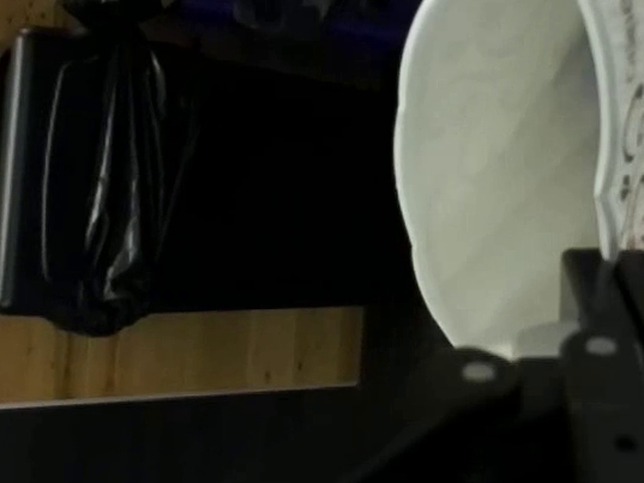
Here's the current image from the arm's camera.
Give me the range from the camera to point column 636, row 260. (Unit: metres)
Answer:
0.154 m.
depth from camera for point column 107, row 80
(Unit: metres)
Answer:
1.489 m, roughly.
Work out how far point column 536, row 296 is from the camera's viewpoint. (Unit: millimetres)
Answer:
Looks like 186 mm.
